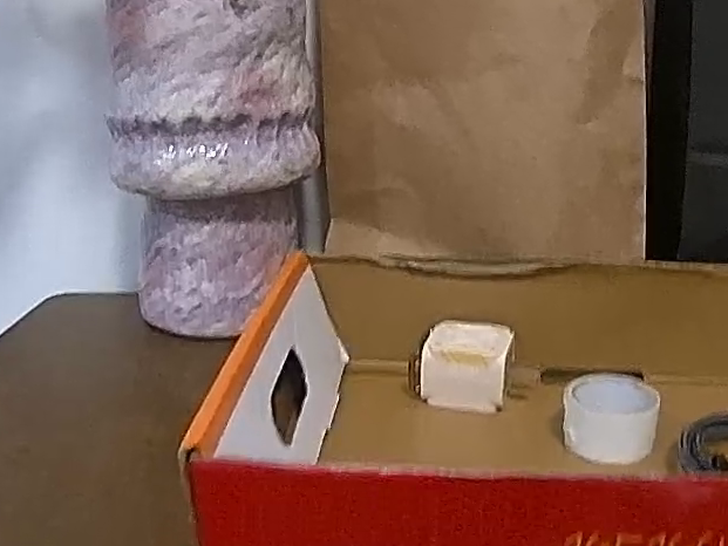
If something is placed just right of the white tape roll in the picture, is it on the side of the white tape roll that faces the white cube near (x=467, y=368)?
no
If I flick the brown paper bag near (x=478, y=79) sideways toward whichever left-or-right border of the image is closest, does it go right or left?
right
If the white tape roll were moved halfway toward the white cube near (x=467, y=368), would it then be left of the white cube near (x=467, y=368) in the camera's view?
no
